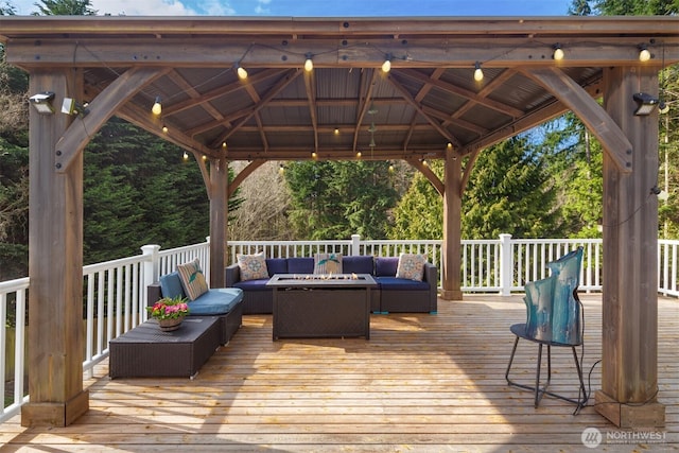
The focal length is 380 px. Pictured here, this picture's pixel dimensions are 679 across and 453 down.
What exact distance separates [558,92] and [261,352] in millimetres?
3812

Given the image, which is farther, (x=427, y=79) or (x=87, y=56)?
(x=427, y=79)

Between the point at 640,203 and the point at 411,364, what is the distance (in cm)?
247

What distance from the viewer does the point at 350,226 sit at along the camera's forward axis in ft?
55.0

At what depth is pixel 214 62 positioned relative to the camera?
2.96 m

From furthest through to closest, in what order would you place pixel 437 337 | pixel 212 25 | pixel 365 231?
pixel 365 231 → pixel 437 337 → pixel 212 25

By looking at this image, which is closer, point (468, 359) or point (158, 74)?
point (158, 74)

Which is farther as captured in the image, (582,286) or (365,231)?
(365,231)

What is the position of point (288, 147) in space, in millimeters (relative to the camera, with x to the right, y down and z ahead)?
(-982, -1499, 7215)

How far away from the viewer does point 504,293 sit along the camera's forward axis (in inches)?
297

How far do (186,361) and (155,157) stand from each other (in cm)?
1107

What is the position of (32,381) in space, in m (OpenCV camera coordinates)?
(-2.23, 1.12, 2.74)

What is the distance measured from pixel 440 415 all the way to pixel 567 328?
1.19 metres

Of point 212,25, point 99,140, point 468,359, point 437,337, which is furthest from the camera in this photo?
point 99,140

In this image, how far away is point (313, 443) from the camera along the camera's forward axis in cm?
252

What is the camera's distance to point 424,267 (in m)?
6.28

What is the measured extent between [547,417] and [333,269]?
4.00 metres

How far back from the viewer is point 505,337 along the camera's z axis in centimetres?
484

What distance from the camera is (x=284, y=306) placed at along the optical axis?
4762 mm

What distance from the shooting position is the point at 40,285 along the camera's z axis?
2768 millimetres

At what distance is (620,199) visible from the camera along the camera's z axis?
9.46 feet

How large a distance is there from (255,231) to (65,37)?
1348cm

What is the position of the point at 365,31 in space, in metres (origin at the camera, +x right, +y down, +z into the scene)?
(0.20, -1.47, 2.85)
